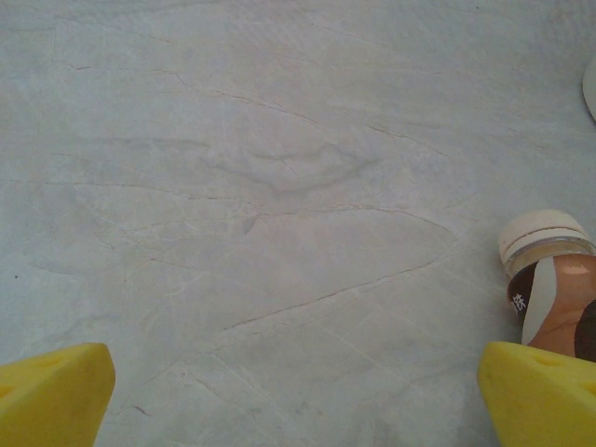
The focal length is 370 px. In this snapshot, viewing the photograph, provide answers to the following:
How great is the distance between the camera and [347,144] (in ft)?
0.71

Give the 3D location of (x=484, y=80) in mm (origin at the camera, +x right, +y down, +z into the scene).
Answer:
(139, -105, 263)

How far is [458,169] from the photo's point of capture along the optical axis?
0.21 metres

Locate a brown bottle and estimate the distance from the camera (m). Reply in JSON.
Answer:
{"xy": [549, 298], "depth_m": 0.128}

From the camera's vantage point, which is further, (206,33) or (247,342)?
(206,33)

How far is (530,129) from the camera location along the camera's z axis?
0.23m

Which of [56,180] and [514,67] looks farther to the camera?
[514,67]

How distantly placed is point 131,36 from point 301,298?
24.7 cm

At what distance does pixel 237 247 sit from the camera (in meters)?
0.17

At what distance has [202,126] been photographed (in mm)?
220

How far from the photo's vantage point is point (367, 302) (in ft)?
0.52

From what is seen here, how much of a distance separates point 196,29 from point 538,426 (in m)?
0.32

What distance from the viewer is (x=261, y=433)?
12.7cm

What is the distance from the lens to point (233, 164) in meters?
0.20

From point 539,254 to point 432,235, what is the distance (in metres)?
0.05

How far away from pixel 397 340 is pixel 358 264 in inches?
1.47

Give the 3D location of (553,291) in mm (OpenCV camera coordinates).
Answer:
(92, 24, 128)

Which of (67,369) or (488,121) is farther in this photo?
(488,121)
